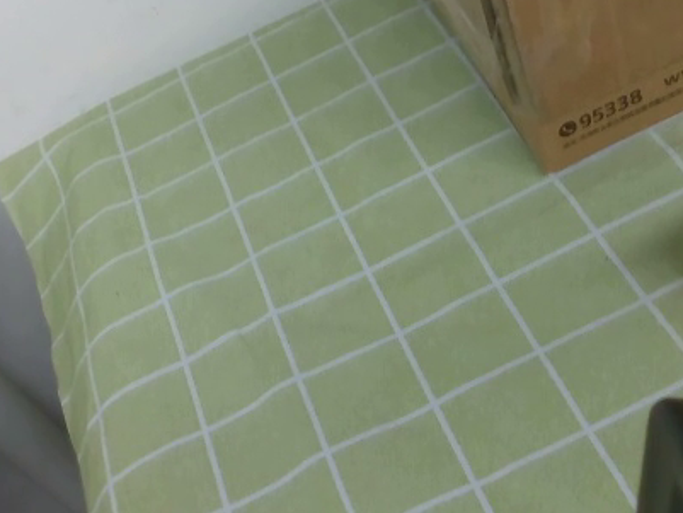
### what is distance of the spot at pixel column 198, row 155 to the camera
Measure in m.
0.580 m, roughly.

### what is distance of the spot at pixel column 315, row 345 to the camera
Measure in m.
0.471 m, roughly.

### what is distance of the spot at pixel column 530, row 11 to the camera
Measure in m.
0.404 m, roughly.

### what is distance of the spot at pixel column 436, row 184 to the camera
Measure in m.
0.509 m, roughly.

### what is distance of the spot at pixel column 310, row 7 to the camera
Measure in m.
0.632 m, roughly.

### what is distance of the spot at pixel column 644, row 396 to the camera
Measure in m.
0.407 m, roughly.

